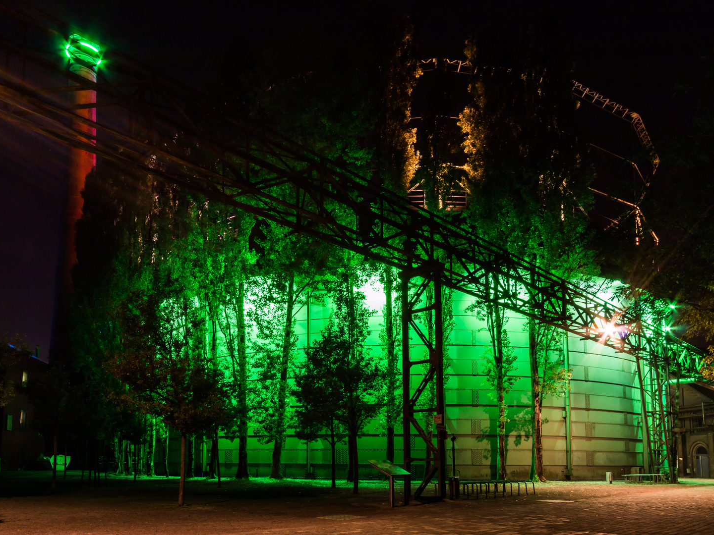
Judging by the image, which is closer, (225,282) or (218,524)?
(218,524)

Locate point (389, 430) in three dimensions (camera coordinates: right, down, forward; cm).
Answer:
(151, 749, 2908)

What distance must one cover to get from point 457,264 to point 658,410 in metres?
18.9

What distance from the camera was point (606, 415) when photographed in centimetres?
3539

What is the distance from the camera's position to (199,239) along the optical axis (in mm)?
30127

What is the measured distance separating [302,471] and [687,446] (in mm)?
36734

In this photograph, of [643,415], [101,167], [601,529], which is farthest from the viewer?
[101,167]

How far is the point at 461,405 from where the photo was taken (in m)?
31.9

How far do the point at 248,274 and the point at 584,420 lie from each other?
19.7m

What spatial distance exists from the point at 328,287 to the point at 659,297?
14554mm

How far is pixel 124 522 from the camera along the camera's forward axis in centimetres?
1385

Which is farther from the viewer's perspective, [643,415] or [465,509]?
[643,415]

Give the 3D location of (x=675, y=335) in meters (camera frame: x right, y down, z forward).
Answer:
(18.08, 3.87, 35.84)

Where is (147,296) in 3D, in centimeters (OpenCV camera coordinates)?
(-643, 89, 1957)

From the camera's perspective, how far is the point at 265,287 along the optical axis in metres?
30.1

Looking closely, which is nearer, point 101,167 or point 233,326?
point 233,326

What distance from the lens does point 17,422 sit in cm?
5764

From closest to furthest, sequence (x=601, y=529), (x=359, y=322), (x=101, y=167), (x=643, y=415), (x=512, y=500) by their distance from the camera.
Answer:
1. (x=601, y=529)
2. (x=512, y=500)
3. (x=359, y=322)
4. (x=643, y=415)
5. (x=101, y=167)

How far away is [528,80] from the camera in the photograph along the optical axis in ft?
99.9

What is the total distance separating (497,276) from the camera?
2224 cm

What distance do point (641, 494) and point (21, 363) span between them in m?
55.3

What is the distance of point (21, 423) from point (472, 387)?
46.1 metres

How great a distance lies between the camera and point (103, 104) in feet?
40.4
